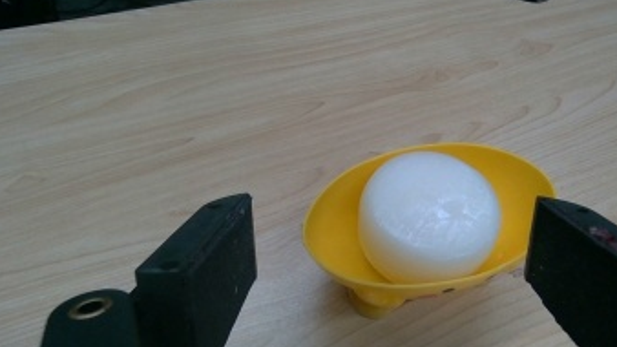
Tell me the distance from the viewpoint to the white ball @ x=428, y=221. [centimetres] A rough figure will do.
17 centimetres from the camera.
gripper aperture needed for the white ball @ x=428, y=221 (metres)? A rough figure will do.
The white ball @ x=428, y=221: about 0.06 metres.
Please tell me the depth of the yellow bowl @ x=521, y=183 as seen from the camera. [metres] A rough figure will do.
The yellow bowl @ x=521, y=183 sits about 0.21 metres away.
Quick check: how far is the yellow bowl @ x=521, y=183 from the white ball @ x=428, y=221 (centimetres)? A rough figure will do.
It comes to 7 centimetres.
